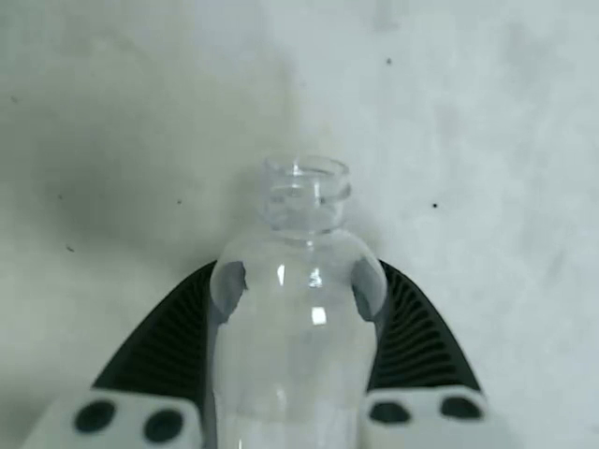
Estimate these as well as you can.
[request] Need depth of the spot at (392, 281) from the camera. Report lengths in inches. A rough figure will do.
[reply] approx. 5 inches
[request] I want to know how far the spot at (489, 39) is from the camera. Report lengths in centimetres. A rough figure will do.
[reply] approx. 10 centimetres
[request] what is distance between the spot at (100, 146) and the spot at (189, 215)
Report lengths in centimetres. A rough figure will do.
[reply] approx. 3 centimetres
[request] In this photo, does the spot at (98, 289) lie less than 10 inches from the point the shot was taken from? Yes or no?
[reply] yes
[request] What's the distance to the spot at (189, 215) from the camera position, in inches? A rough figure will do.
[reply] approx. 5 inches
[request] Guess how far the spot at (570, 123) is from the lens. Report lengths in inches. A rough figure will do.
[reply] approx. 4 inches
